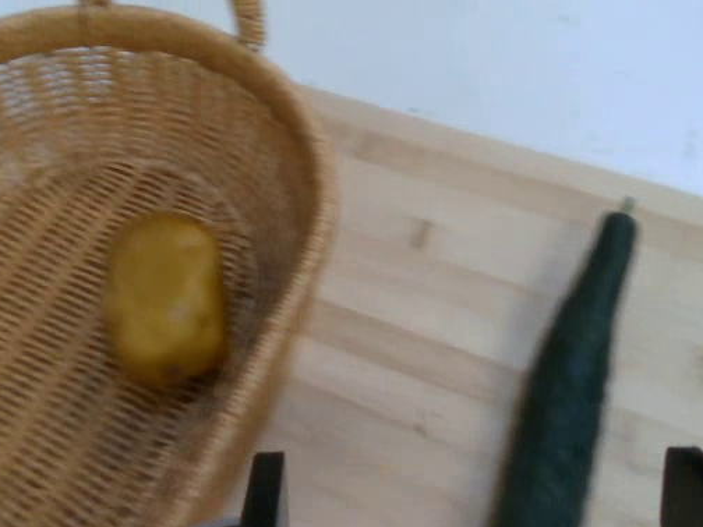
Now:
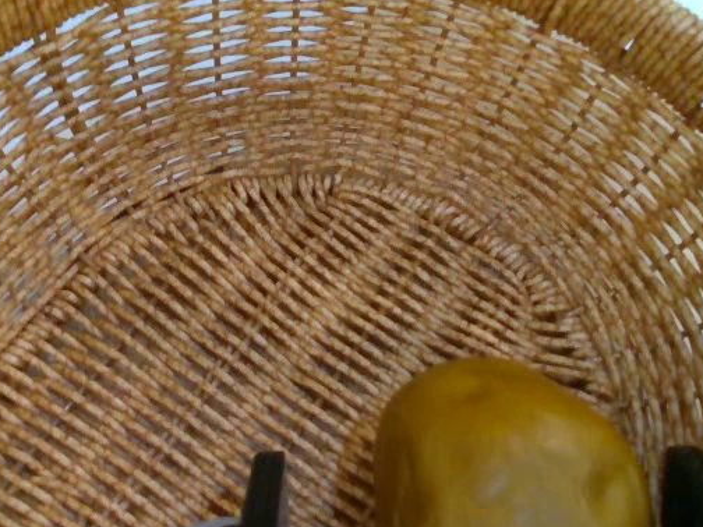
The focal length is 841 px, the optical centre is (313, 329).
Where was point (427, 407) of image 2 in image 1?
[117, 234]
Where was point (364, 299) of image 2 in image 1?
[118, 213]
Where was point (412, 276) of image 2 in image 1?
[143, 198]
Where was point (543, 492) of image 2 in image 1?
[156, 250]
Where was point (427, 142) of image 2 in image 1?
[146, 130]
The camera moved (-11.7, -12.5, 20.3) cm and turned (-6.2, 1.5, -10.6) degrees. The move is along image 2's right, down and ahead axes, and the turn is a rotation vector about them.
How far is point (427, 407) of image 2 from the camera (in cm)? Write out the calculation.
Match in image 1: (117, 234)
Lens distortion: small
With the camera's turn undone = (117, 234) rotated by (6.2, -1.5, 10.6) degrees = (119, 102)
Disparity in x = 119 − 427 = -308 px
Pixels from centre = 119 − 313 = -194 px
Depth = (focal length × move right − pixels from centre × move ahead) ÷ disparity = (841 × (-11.7) − (-194) × 20.3) ÷ (-308) = (-9839.7 − (-3938.2)) ÷ (-308) = -5901.5 ÷ (-308) = 19.2 cm
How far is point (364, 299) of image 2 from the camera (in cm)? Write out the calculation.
Match in image 1: (118, 213)
Lens distortion: small
With the camera's turn undone = (118, 213) rotated by (6.2, -1.5, 10.6) degrees = (124, 81)
Disparity in x = 124 − 364 = -240 px
Pixels from centre = 124 − 313 = -189 px
Depth = (focal length × move right − pixels from centre × move ahead) ÷ disparity = (841 × (-11.7) − (-189) × 20.3) ÷ (-240) = (-9839.7 − (-3836.7)) ÷ (-240) = -6003 ÷ (-240) = 25.0 cm
